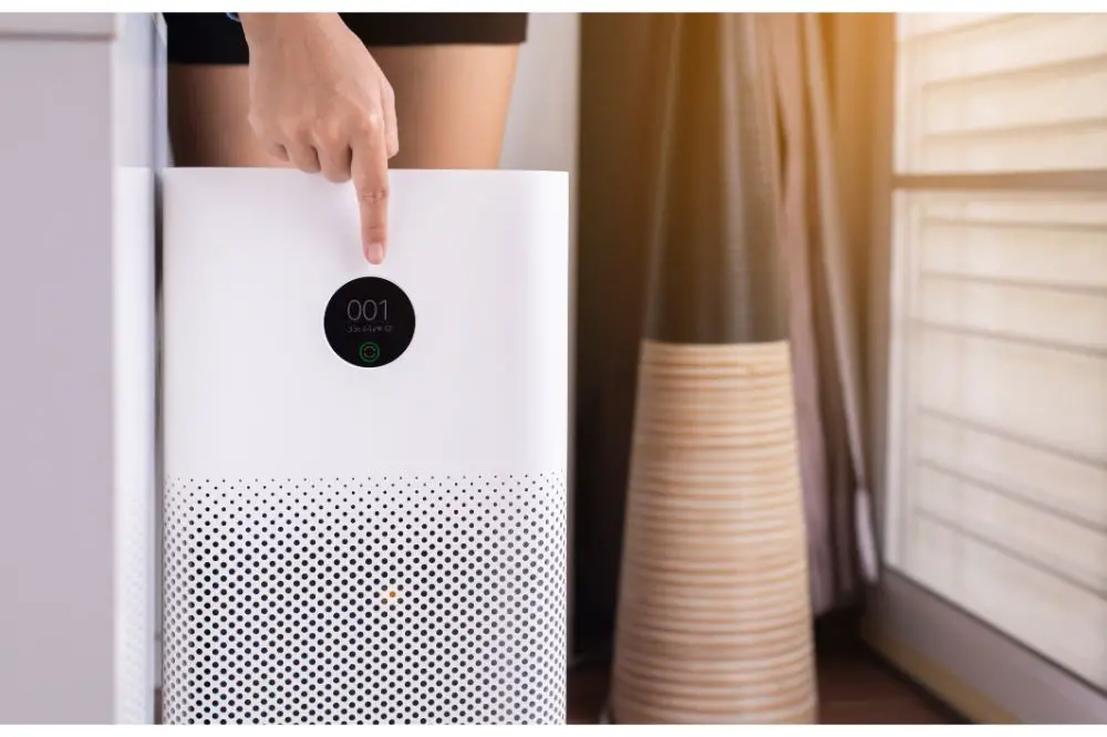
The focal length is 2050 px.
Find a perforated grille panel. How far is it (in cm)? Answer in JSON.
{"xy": [366, 600], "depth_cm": 123.3}
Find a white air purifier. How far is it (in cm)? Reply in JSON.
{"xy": [365, 448], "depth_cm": 122.2}
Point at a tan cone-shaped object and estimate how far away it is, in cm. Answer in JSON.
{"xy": [713, 543], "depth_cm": 173.1}
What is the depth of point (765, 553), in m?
1.745
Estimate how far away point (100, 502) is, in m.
1.095
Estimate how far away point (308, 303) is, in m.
1.215
